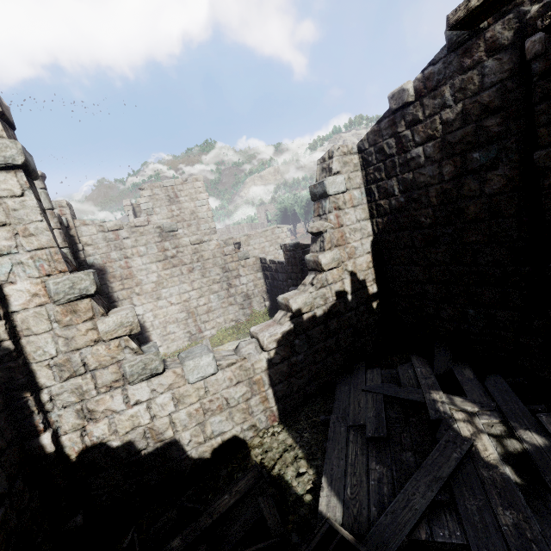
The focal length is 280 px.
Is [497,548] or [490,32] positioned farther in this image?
[490,32]

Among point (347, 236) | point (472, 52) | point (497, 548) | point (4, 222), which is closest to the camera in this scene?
point (497, 548)

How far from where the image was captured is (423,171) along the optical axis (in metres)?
6.44

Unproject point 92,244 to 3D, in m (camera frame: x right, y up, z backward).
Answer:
(-8.58, 1.47, -12.91)

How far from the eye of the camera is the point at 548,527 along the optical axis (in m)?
3.33

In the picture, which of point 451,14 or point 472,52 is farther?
point 472,52

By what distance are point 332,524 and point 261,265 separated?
44.7 feet

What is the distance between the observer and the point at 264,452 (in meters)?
6.09

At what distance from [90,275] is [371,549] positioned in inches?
240

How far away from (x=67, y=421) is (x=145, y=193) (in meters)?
16.3

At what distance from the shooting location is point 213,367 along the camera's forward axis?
610cm

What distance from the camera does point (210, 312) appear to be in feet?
50.4

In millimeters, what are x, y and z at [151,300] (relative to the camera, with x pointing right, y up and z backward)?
(-6292, -1250, -14031)

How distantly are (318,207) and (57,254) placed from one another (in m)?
6.16

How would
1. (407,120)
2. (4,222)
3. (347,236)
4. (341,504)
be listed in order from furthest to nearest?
(347,236), (407,120), (4,222), (341,504)

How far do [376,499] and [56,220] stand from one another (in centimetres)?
1071

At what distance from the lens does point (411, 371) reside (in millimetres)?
6898

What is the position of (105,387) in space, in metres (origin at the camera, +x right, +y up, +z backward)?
(-3.25, -2.15, -5.26)

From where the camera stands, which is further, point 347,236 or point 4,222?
point 347,236

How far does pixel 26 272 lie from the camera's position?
15.6ft

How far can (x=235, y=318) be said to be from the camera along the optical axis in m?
16.0

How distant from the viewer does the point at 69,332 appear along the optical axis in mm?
5016

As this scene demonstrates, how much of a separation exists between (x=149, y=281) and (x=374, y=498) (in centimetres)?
1292
